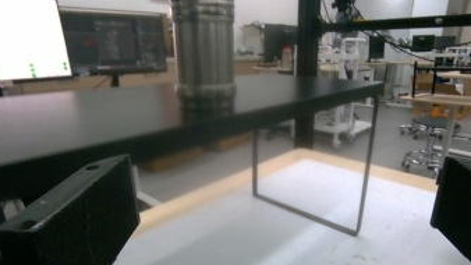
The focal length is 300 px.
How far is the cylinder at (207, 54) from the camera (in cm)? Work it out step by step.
Physical size ≈ 3.7 cm
Edge pixels: (175, 55), (232, 54)
Apparent size = √((232 - 175)² + (55 - 54)²) = 57 px
Depth = focal length × physical size / apparent size = 300 × 3.7 / 57 = 19.5 cm
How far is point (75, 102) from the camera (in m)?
0.243
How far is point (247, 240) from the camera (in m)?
0.430
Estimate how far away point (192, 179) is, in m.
2.333
